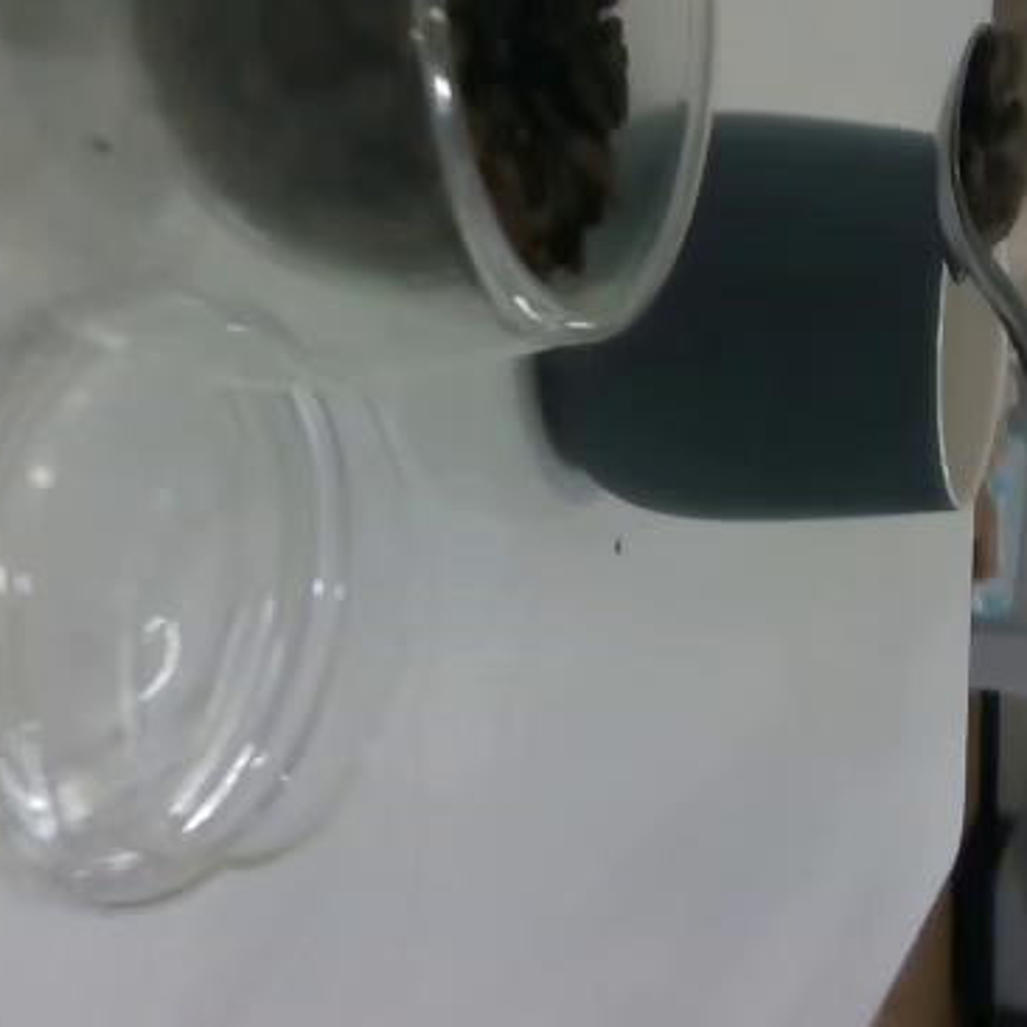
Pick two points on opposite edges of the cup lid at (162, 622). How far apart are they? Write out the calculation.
Real span ≈ 9.4 cm
Endpoints: (162, 293), (162, 899)
Apparent span = 899 − 293 = 606 px
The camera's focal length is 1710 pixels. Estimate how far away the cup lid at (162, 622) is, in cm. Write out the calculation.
Depth = focal length × real span / apparent span = 1710 × 9.4 / 606 = 26.5 cm
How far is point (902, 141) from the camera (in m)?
0.357
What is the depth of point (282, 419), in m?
0.278
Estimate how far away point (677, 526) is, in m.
0.464
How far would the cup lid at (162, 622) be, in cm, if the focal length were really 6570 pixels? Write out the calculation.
Depth = focal length × real span / apparent span = 6570 × 9.4 / 606 = 101.9 cm
